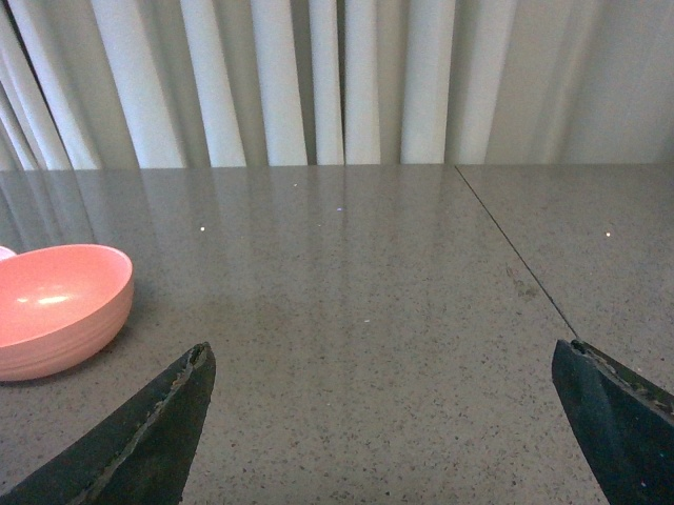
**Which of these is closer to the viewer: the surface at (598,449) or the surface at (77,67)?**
surface at (598,449)

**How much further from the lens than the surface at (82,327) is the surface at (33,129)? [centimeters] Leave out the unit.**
42.5

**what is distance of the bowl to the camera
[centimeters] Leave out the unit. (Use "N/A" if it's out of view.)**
38.1

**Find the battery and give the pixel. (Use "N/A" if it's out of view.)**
N/A

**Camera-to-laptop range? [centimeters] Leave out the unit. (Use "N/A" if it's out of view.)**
N/A

